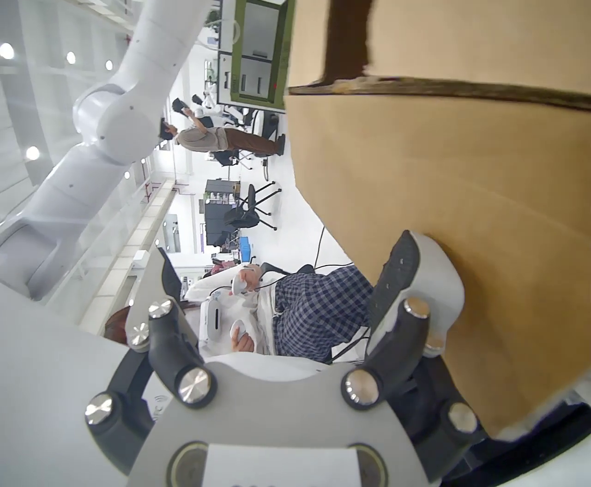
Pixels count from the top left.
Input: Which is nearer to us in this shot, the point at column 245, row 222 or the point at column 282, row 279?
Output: point at column 282, row 279
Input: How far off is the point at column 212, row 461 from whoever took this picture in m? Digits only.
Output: 0.04
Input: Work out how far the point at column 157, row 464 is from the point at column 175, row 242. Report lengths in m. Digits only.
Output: 6.46
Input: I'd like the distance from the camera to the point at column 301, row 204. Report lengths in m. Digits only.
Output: 2.35
